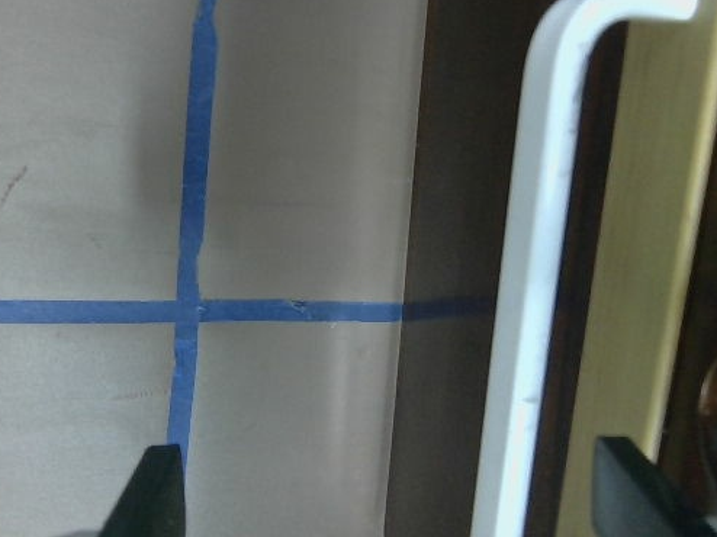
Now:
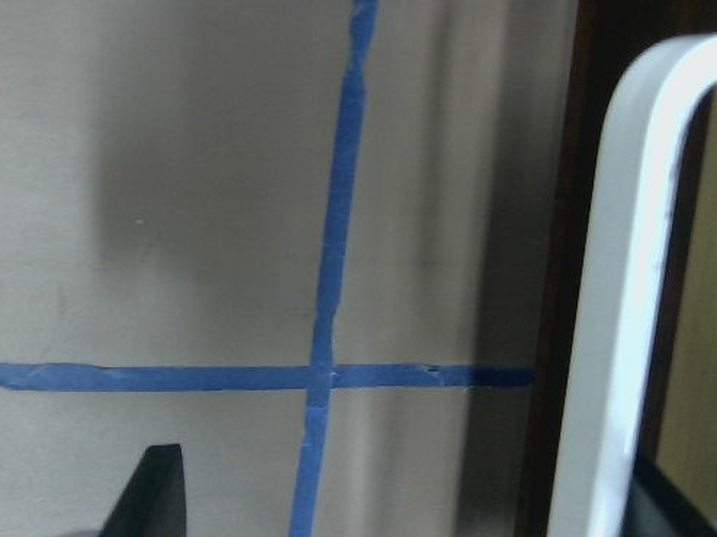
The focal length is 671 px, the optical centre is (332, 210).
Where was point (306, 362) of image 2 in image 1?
[173, 297]
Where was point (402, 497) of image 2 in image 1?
[275, 424]
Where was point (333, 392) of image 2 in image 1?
[201, 326]
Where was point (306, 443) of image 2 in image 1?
[177, 373]
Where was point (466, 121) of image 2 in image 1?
[321, 66]
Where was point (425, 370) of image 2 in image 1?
[292, 306]
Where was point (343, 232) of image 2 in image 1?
[202, 174]
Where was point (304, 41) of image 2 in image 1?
out of view
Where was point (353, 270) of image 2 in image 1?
[215, 210]
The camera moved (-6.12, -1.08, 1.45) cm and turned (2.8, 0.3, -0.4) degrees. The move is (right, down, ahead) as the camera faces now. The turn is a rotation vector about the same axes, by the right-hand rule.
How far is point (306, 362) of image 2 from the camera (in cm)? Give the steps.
Match in image 1: (173, 297)
Lens distortion: small
Corrected for the turn = (173, 297) rotated by (-2.8, -0.3, 0.4) degrees = (167, 330)
Parallax in x = 167 − 306 = -139 px
Pixels from centre = 167 − 332 = -165 px
Depth = (focal length × move right − pixels from centre × move ahead) / parallax = (671 × (-6.12) − (-165) × 1.45) / (-139) = (-4106.52 − (-239.25)) / (-139) = -3867.27 / (-139) = 27.8 cm
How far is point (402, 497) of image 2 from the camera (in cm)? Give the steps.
Match in image 1: (275, 424)
Lens distortion: small
Corrected for the turn = (275, 424) rotated by (-2.8, -0.3, 0.4) degrees = (269, 460)
Parallax in x = 269 − 402 = -133 px
Pixels from centre = 269 − 332 = -63 px
Depth = (focal length × move right − pixels from centre × move ahead) / parallax = (671 × (-6.12) − (-63) × 1.45) / (-133) = (-4106.52 − (-91.35)) / (-133) = -4015.17 / (-133) = 30.2 cm
